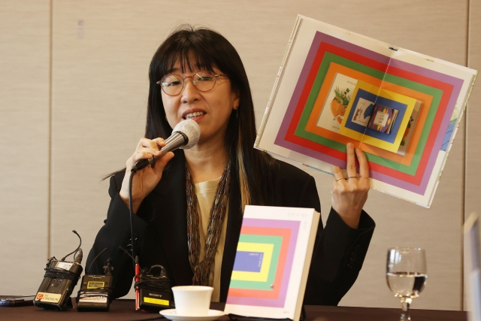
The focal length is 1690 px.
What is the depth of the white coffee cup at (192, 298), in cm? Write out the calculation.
Edges: (171, 289), (213, 289)
Actual size ≈ 6.6 cm
Size in the image = 213 - 171 = 42 px
Depth = focal length · actual size / size in the image = 1690 · 6.6 / 42 = 265.6 cm
